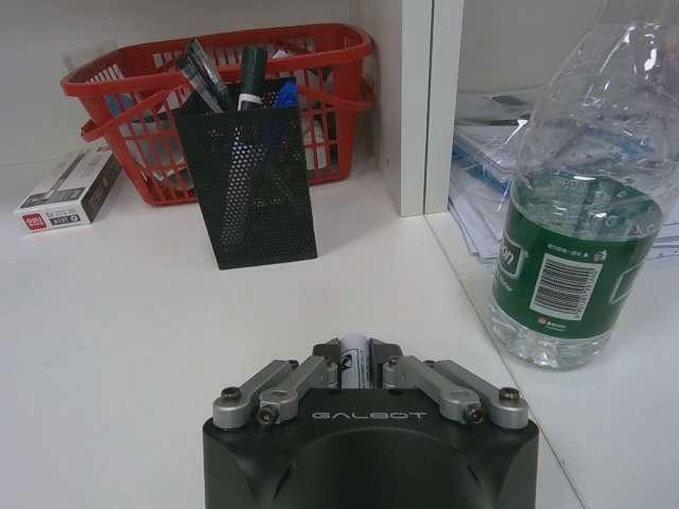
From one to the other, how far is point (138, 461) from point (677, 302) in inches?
11.77

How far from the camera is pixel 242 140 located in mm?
244

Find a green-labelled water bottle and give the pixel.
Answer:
(573, 244)

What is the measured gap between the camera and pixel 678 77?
134 millimetres

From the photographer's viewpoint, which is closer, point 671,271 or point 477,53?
point 671,271

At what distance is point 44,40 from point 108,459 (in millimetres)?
459

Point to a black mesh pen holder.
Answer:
(249, 180)

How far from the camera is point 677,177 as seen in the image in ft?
0.477

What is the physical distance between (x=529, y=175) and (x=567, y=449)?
11.8cm

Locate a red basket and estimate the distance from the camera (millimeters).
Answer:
(319, 54), 309 millimeters

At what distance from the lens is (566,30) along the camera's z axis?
493 millimetres

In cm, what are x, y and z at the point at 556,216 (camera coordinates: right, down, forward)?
(8.7, -1.6, 16.1)

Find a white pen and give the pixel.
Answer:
[355, 369]

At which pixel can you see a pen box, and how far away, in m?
(64,190), 0.383 m

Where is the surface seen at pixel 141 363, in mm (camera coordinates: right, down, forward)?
(-110, 60, 235)

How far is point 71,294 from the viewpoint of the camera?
29.3cm

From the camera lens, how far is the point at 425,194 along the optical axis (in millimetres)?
326

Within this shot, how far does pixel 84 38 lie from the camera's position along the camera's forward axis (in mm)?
442

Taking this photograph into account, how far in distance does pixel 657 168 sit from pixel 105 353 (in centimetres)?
28.2

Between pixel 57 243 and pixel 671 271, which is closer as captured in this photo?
pixel 671 271

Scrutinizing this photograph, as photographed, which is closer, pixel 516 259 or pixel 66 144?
pixel 516 259

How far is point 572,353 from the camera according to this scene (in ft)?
0.640
